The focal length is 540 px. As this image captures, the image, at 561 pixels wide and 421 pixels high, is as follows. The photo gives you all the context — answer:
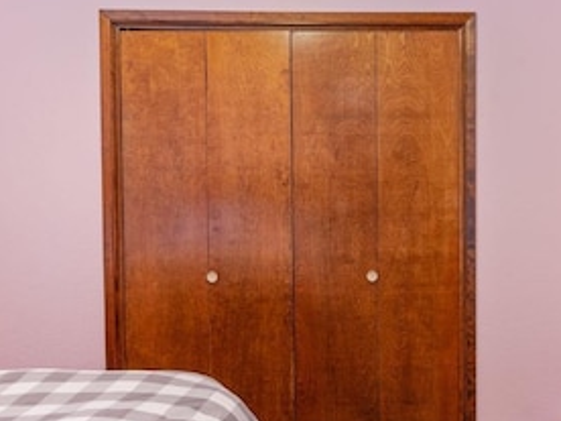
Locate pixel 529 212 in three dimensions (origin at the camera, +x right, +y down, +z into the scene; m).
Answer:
(1.10, 0.01, 2.20)

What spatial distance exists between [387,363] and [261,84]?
1338 mm

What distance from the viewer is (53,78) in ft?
8.41

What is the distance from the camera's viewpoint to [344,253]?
2.36 meters

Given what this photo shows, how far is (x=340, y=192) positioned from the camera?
235 cm

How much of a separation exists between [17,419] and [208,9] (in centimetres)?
170

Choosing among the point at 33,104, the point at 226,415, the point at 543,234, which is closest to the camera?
the point at 226,415

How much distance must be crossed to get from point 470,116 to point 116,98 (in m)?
1.54

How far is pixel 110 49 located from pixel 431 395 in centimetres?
206

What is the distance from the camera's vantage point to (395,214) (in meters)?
2.31

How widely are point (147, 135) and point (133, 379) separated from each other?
46.5 inches

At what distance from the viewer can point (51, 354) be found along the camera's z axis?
8.65 ft

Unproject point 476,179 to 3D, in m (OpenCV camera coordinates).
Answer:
(0.87, -0.13, 2.23)

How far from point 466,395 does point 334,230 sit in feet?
3.04

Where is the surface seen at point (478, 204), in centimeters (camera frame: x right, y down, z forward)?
(88, -3, 223)

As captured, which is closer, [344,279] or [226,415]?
[226,415]

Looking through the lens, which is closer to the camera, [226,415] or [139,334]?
[226,415]

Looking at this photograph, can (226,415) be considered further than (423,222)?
No

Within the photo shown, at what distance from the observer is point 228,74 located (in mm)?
2407

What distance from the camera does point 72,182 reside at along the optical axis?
8.44 ft

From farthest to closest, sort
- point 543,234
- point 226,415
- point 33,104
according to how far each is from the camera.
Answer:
point 33,104
point 543,234
point 226,415

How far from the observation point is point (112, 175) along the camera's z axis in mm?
2516

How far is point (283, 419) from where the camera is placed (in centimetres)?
244
